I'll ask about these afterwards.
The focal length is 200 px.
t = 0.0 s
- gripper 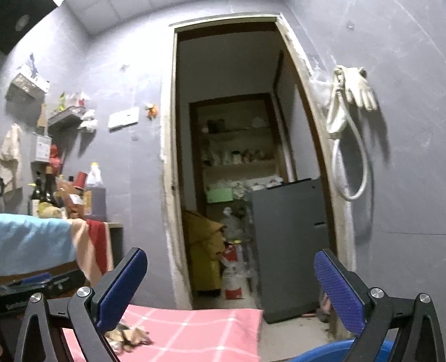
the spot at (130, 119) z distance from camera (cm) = 86.9
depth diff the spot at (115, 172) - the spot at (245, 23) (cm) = -19.7
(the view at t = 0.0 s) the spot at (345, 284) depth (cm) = 7.2
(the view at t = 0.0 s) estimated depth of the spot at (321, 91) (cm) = 73.3
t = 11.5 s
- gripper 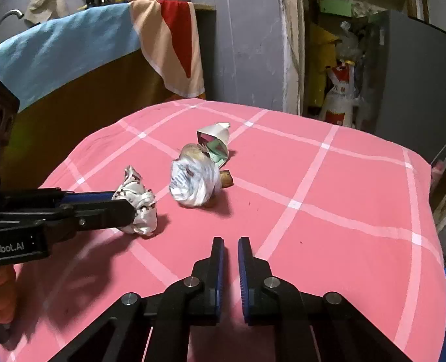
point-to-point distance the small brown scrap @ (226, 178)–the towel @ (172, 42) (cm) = 39.6
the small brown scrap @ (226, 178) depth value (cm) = 17.4
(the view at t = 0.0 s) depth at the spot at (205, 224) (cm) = 168.2
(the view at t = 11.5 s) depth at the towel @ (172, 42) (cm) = 37.3
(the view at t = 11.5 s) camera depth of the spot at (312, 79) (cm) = 121.9
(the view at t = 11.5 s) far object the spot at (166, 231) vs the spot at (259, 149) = spot at (259, 149)
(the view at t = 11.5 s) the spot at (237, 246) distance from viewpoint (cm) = 12.7
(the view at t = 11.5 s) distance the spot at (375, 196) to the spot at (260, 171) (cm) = 11.1
